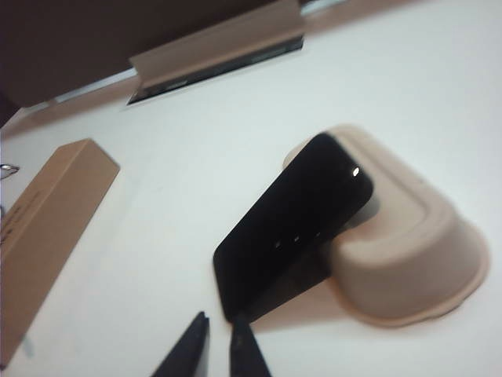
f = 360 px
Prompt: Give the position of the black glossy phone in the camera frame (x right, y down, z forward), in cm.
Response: (1.0, 5.7, 27.5)

